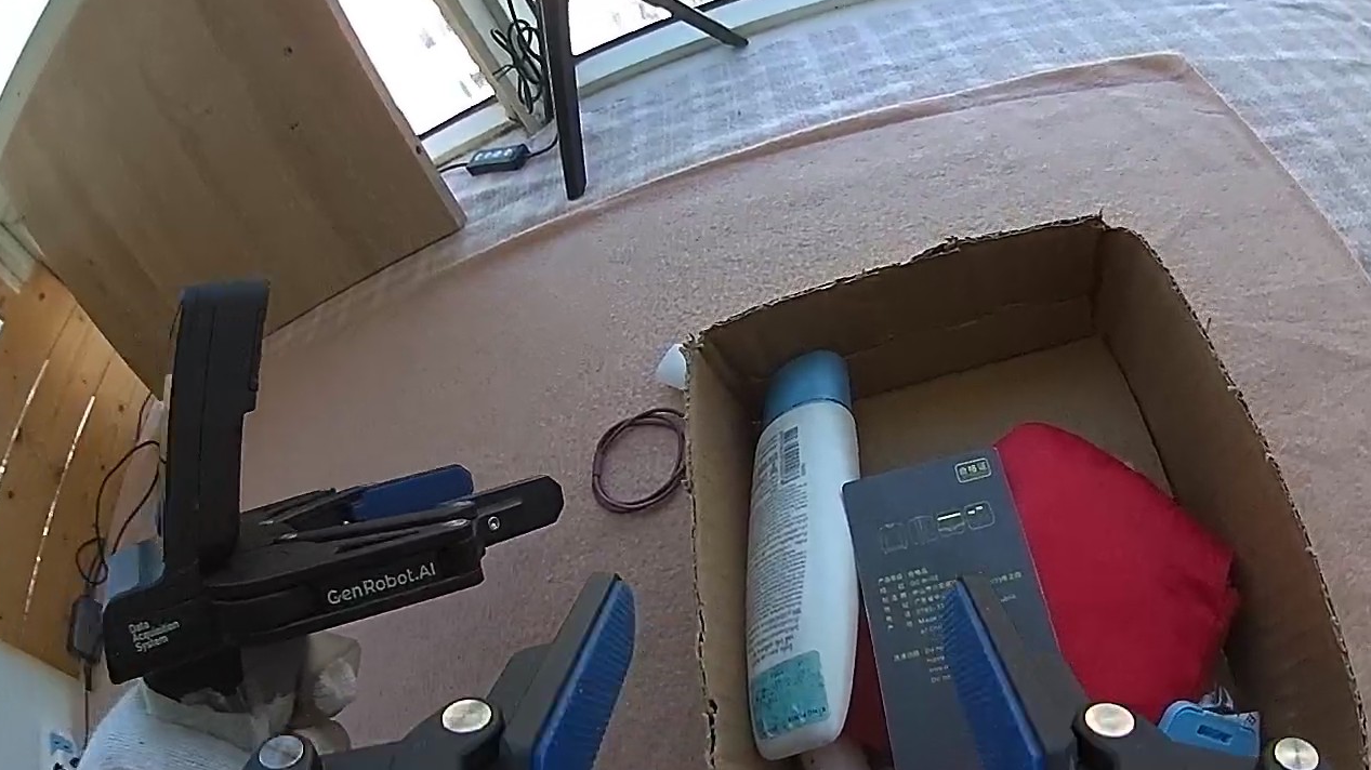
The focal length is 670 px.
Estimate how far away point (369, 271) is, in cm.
48.4
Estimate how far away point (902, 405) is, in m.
0.27
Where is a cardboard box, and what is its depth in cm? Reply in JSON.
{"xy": [1067, 326], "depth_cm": 25.3}
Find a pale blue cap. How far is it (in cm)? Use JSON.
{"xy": [815, 374], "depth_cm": 24.3}
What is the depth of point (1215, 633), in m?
0.16
